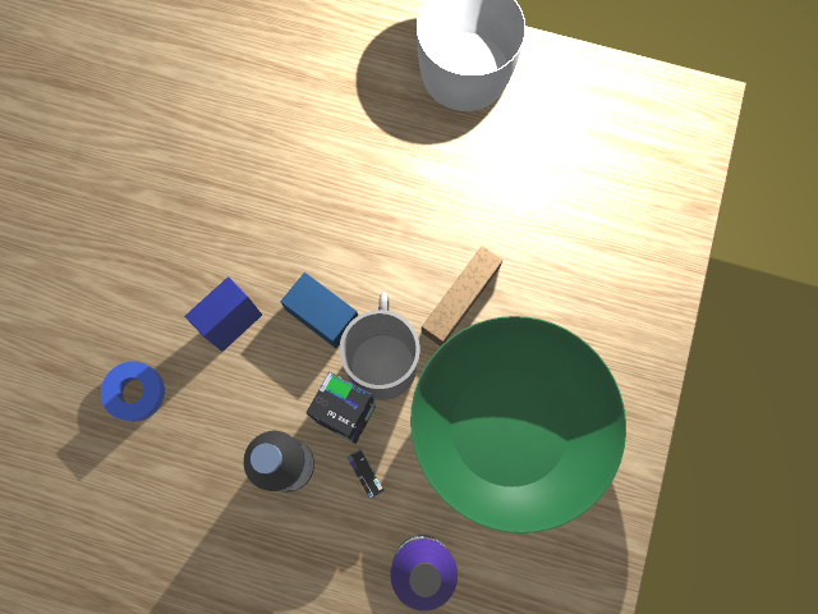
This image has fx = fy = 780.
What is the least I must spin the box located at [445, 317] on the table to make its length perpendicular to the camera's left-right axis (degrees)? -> 36
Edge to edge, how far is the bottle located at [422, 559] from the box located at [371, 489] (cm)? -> 6.1
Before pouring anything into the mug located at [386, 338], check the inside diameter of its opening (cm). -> 8.0
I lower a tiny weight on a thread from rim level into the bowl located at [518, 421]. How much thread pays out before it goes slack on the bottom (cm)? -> 7.3
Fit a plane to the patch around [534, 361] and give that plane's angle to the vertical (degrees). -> 49
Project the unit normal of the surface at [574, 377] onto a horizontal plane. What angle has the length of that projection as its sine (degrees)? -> 46
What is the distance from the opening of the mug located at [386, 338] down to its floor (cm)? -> 10.9
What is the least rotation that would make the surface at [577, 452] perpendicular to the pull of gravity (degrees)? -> 40
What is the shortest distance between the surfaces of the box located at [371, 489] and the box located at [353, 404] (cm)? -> 1.1
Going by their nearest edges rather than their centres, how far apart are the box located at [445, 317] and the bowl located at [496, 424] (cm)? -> 1.9
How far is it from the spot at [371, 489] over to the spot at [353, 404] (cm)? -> 11.6
